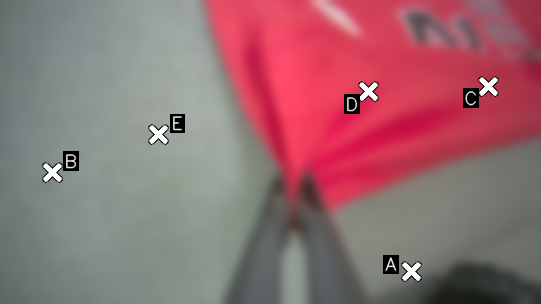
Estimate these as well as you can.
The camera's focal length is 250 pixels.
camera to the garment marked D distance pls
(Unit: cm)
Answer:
15.3 cm.
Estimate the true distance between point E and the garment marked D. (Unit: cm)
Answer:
12.7 cm.
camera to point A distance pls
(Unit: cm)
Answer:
17.2 cm.
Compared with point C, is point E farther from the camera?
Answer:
Nope.
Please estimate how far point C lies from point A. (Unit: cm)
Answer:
15.3 cm.
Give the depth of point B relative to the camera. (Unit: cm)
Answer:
12.4 cm.
